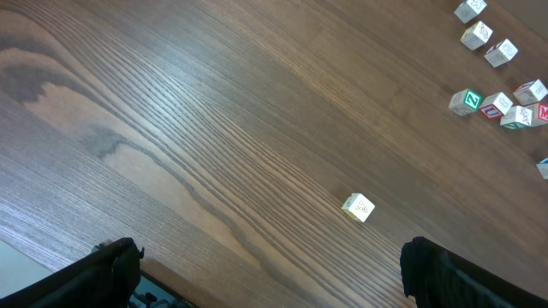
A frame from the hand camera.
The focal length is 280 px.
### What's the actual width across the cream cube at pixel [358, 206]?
3.5 centimetres

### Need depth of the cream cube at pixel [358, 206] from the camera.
39.4 centimetres

